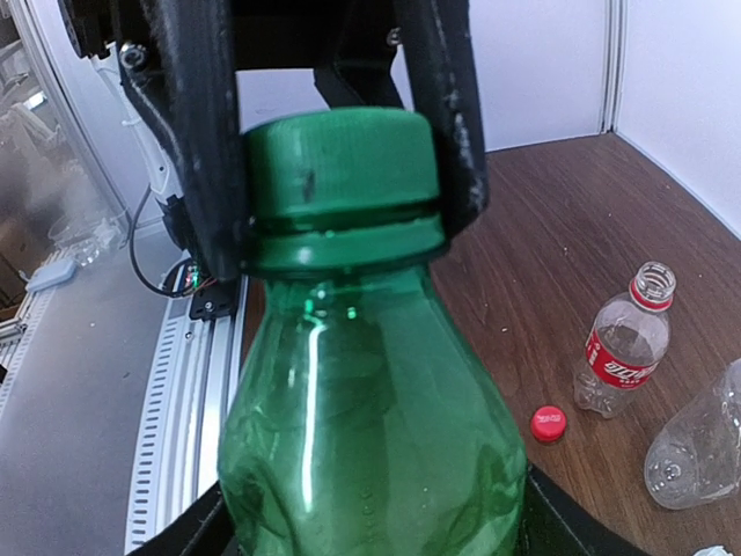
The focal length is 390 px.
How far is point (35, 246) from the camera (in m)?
0.816
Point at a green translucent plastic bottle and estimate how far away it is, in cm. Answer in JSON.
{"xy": [372, 443], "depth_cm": 5.5}
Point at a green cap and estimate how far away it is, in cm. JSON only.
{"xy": [345, 188], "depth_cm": 4.3}
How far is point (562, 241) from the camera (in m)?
0.466
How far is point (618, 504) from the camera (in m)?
0.240
